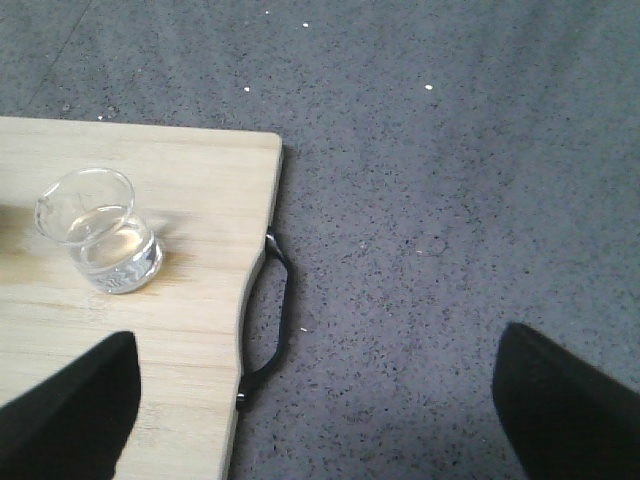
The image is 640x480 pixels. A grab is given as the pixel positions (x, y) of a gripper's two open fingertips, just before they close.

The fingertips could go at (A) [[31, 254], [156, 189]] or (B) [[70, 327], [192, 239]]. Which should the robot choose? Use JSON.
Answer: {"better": "A", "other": "misses"}

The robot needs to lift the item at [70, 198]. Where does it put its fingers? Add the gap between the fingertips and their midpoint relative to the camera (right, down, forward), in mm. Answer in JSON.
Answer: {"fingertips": [[42, 270], [163, 202]], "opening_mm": 71, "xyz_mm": [-121, 3, 274]}

